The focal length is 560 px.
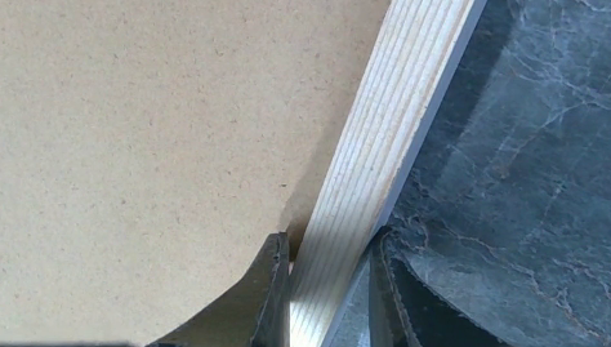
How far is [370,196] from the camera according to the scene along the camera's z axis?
0.442ft

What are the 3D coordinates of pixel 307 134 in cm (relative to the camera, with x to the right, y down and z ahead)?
(0.1, -1.0, 14.1)

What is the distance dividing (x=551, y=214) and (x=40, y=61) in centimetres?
14.8

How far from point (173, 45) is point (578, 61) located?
9.8 cm

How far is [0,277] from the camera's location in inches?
8.59

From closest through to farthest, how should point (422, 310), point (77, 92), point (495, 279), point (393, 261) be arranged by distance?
1. point (422, 310)
2. point (393, 261)
3. point (495, 279)
4. point (77, 92)

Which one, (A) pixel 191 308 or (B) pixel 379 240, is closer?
(B) pixel 379 240

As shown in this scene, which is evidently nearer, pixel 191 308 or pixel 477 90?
pixel 477 90

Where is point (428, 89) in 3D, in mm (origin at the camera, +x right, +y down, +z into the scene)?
(27, -18, 120)

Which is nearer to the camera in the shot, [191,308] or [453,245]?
[453,245]

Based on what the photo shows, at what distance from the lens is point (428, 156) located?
13.8 cm

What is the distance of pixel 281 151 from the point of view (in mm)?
146

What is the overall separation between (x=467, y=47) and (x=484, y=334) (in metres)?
0.070

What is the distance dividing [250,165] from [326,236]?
28mm

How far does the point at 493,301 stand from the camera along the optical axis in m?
0.145

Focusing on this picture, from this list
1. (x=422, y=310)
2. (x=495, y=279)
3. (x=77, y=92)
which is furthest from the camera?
(x=77, y=92)

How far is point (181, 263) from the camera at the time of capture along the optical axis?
0.175 meters

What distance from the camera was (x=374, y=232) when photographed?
0.460 ft

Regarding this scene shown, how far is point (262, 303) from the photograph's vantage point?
9.5 centimetres

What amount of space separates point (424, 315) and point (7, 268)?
0.595 feet

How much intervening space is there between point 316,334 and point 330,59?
7.7 cm

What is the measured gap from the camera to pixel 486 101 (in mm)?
127

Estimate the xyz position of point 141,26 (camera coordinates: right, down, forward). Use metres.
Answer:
(-0.043, -0.039, 0.150)
